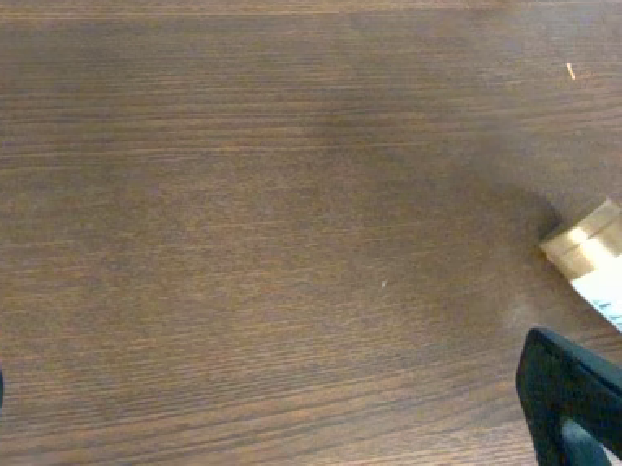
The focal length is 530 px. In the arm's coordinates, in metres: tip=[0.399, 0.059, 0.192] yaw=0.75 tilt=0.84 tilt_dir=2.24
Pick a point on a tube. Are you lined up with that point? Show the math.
Tube: at (616, 268)
Spot straight below the gripper: (227, 379)
Gap right in the picture: about 0.196 m
Gap up in the picture: about 0.052 m
Picture right, in the arm's axes = (cos(yaw), sin(yaw)) = (cos(0.75), sin(0.75)) = (0.732, 0.682)
Picture up, in the arm's axes = (-sin(yaw), cos(yaw)) = (-0.682, 0.732)
Move = gap right * picture right + gap up * picture up = 0.196 * (0.732, 0.682) + 0.052 * (-0.682, 0.732) = (0.108, 0.172) m
Goal = tip + move = (0.399, 0.059) + (0.108, 0.172) = (0.507, 0.231) m
Distance to move = sqrt(0.108^2 + 0.172^2) = 0.203 m
Lined up (within 0.02 m)? 0.203 >= 0.02, so no
